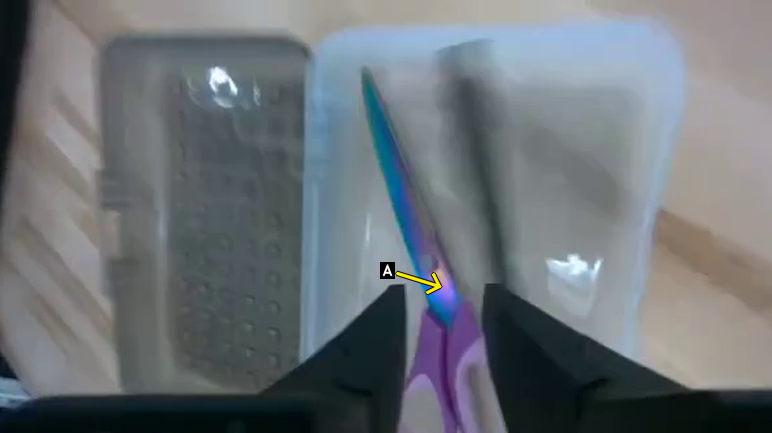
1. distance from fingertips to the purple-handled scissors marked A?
Around 7.7 centimetres
